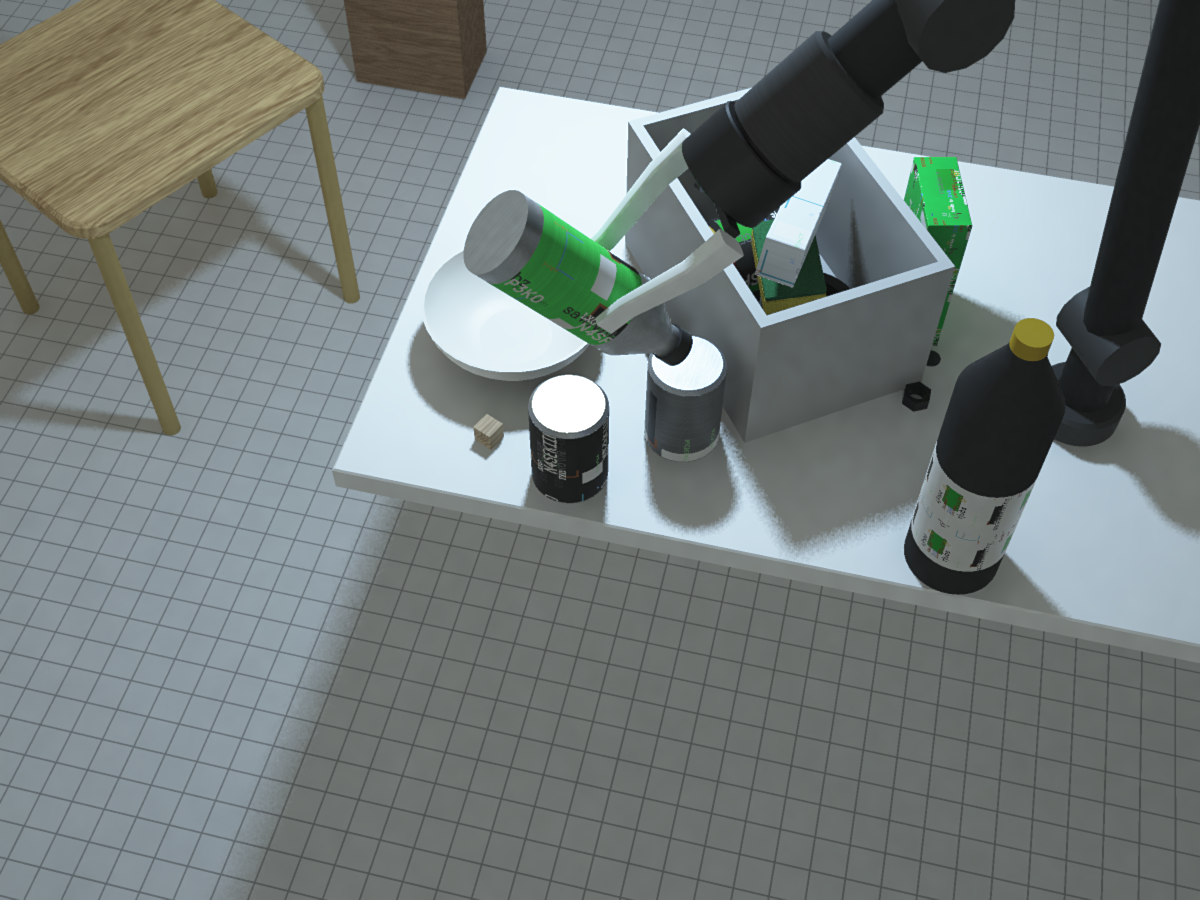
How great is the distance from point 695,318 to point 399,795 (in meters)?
0.829

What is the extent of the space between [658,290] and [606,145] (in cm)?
73.4

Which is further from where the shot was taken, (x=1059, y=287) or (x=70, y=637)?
(x=70, y=637)

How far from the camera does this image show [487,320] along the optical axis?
149.8 centimetres

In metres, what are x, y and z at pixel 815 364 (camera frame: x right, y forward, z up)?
(0.204, 1.352, 0.081)

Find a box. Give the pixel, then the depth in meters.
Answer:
(797, 226), 1.320 meters

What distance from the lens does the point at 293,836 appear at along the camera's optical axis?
185.4 cm

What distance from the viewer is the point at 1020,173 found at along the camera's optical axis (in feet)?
5.395

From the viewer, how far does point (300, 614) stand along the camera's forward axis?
2053mm

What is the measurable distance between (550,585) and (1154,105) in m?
1.209

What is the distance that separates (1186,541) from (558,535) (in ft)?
3.296

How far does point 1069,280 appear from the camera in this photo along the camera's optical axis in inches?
60.76

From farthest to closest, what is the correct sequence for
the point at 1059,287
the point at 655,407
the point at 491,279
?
the point at 1059,287 > the point at 655,407 > the point at 491,279

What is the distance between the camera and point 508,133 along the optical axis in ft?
5.513

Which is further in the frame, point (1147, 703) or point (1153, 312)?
point (1147, 703)

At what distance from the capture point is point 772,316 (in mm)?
1281

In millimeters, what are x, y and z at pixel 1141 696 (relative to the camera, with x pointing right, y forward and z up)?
(752, 1982, -342)

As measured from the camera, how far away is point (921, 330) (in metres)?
1.380
